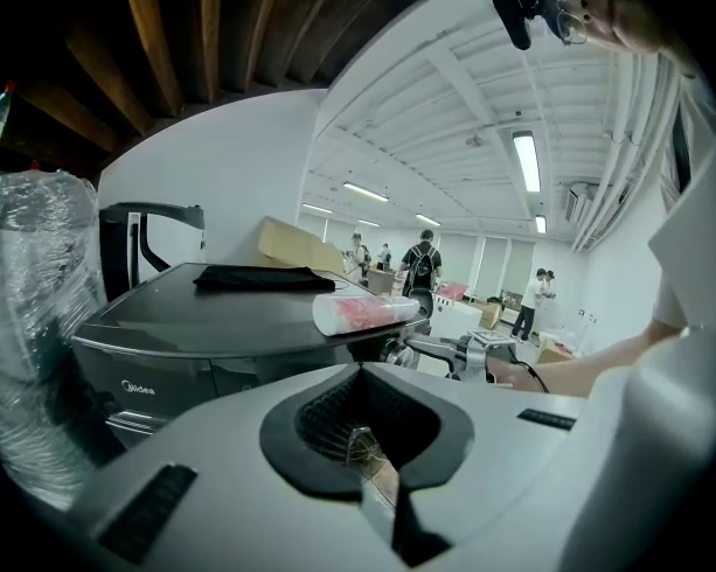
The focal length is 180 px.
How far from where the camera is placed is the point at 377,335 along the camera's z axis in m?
0.269

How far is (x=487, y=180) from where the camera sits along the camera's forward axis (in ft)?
7.529

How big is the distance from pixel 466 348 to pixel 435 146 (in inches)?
109.42

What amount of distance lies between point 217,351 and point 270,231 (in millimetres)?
908

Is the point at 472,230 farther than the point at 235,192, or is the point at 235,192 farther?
the point at 472,230

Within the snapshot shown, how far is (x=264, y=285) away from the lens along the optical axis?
15.58 inches

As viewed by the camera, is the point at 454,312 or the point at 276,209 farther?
the point at 454,312

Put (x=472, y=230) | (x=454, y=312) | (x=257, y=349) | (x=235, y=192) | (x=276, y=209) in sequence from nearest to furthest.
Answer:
1. (x=257, y=349)
2. (x=235, y=192)
3. (x=276, y=209)
4. (x=454, y=312)
5. (x=472, y=230)

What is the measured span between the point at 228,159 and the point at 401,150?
2.328 meters

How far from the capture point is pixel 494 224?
4.123 meters

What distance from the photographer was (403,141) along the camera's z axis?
1.995 m

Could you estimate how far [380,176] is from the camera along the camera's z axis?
10.555 ft

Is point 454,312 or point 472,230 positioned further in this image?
point 472,230

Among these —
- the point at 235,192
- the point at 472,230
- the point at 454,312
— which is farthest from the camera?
the point at 472,230

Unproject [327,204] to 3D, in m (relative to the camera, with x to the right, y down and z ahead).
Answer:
(-0.980, -2.634, 5.313)

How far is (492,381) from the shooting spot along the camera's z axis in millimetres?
198

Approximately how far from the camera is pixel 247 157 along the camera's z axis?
1.051 m

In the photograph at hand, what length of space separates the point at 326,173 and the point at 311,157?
28.28 inches

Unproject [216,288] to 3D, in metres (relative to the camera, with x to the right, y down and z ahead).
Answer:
(-0.305, 0.009, 0.319)

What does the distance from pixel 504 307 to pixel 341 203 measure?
5.729 metres

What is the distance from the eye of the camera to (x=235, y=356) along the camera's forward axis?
0.526 ft

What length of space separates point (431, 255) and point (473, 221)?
3612 millimetres

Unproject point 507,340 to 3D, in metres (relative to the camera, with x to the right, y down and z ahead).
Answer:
(0.247, 0.092, 0.235)
